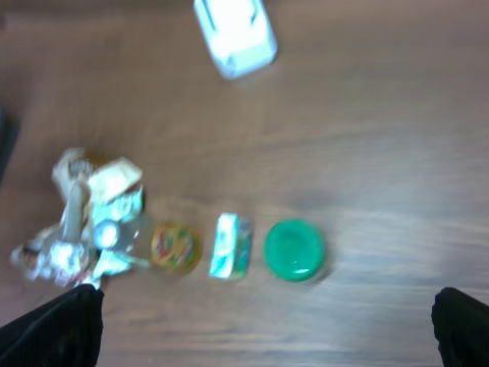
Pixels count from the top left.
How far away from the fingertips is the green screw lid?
25.7 centimeters
